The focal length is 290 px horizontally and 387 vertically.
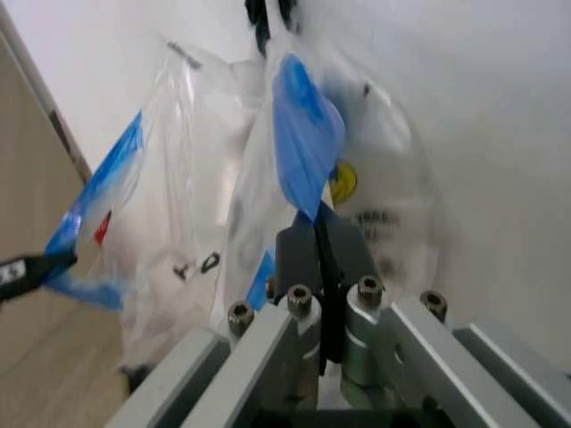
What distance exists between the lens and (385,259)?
0.45 m

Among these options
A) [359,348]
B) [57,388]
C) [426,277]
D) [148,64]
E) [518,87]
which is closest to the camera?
[359,348]

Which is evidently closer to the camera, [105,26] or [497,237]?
[497,237]

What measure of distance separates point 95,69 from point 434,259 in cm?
80.3

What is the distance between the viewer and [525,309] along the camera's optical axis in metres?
0.42

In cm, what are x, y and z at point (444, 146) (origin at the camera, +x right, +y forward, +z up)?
(21.8, 39.0, 7.1)

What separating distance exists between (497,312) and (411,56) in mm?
319

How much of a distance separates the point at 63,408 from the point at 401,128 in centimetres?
134.4

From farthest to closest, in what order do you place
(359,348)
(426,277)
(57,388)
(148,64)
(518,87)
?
(57,388) → (148,64) → (426,277) → (518,87) → (359,348)

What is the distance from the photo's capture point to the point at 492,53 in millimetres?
328

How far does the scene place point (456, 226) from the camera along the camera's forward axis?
0.42 meters

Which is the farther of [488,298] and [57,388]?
[57,388]

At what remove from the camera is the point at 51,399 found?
1149 millimetres

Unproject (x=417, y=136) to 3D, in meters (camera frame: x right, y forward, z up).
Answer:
(0.186, 0.403, 0.083)

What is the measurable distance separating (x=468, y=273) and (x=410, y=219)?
0.412 ft

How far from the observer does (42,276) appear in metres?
0.26

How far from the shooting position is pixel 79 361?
1.26 metres

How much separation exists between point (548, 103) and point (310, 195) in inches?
13.92

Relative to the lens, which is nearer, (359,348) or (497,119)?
(359,348)

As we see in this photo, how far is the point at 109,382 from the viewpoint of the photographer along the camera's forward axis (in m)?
1.06

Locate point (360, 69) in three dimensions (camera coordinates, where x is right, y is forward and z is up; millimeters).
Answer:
(108, 404, 154)

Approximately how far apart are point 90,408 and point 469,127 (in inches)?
49.09

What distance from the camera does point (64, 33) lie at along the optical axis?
2.297ft
